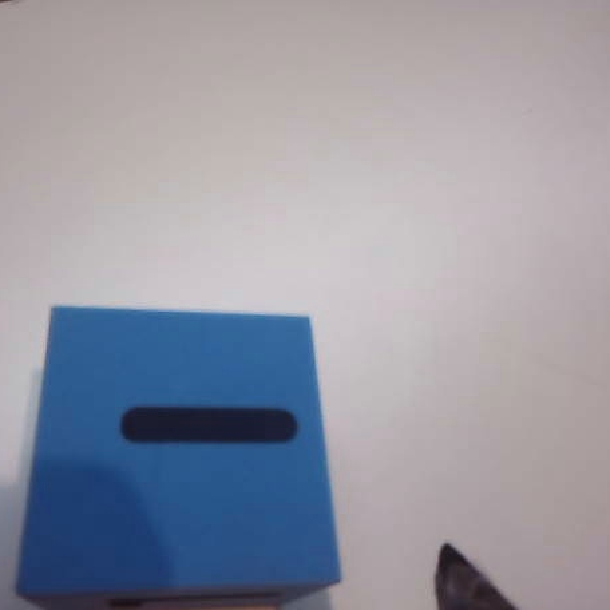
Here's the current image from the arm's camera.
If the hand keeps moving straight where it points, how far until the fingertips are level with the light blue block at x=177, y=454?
16 millimeters.

